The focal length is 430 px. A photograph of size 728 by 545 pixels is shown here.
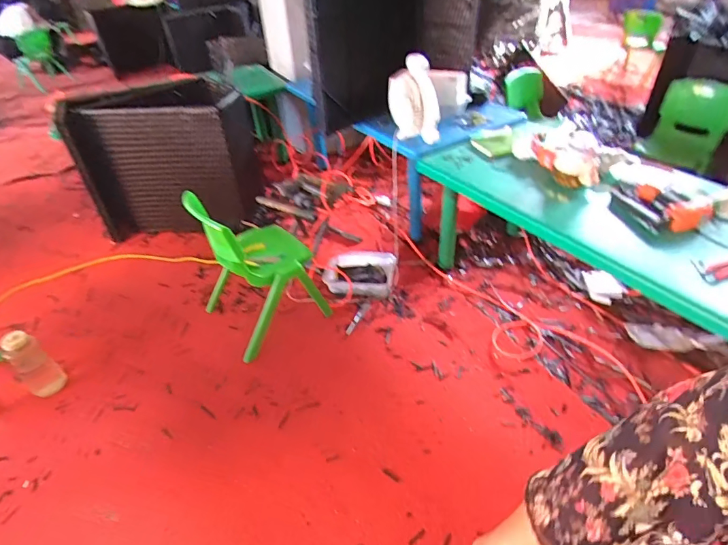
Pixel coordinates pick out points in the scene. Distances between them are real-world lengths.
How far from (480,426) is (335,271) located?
85.6 cm

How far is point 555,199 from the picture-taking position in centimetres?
138.3

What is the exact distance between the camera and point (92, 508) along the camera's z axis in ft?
4.034

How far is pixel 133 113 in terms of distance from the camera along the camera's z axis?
2.036 meters

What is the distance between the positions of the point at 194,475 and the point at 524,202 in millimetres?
1303

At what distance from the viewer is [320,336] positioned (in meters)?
1.666

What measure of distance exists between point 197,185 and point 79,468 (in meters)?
1.435

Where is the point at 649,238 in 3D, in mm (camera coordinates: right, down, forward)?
(776, -92, 1182)

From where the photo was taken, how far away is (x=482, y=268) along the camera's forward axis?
1.965 m

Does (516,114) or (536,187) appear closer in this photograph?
(536,187)

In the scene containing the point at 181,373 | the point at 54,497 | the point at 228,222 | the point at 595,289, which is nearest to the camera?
the point at 54,497

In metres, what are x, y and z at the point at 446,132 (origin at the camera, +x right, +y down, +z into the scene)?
(0.355, -0.600, 1.865)

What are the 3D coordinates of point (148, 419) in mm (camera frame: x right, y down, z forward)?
(-712, 487, 1437)

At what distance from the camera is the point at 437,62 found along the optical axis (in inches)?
78.68

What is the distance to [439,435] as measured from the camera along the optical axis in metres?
1.307

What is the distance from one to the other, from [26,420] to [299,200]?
1260 millimetres

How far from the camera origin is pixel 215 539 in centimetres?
112.1

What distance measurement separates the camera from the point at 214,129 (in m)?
2.062

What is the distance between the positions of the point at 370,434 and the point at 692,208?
112.2 centimetres

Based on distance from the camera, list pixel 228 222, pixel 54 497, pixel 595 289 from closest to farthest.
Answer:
1. pixel 54 497
2. pixel 595 289
3. pixel 228 222

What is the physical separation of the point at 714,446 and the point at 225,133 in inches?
83.82

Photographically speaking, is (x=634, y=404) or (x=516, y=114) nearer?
(x=634, y=404)

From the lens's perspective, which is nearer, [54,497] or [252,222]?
[54,497]
